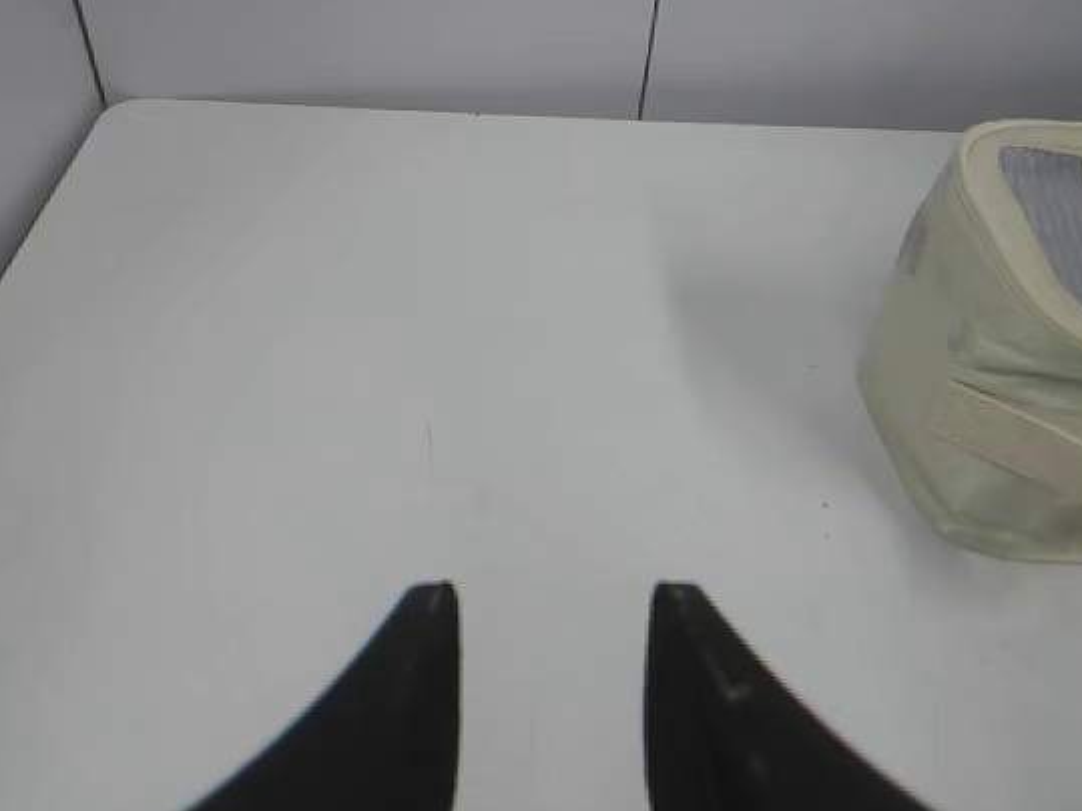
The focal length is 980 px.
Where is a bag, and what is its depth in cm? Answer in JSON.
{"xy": [1012, 414], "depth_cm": 39.3}
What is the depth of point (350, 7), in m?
0.688
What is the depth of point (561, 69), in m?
0.727
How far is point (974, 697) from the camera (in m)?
0.400
